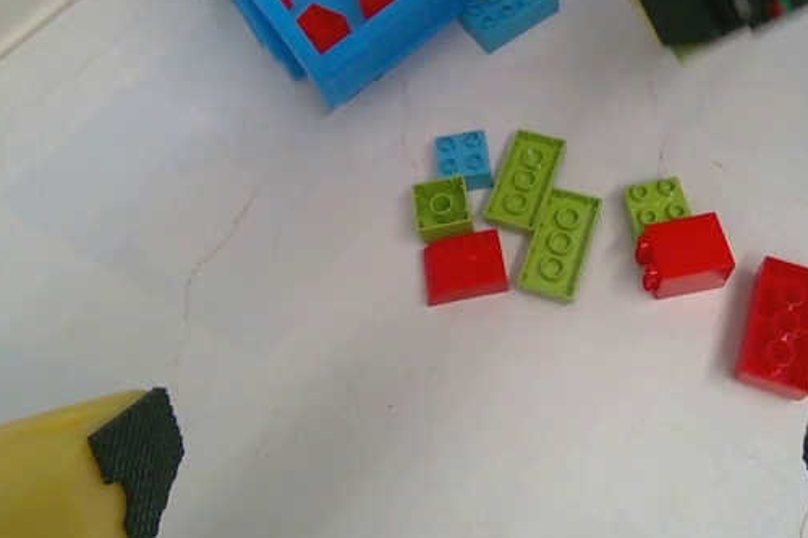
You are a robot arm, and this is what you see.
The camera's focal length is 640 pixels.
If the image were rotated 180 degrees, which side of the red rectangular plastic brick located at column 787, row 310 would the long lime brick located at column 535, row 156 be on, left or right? Right
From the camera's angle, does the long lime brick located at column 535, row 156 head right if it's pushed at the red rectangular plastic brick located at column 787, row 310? Yes
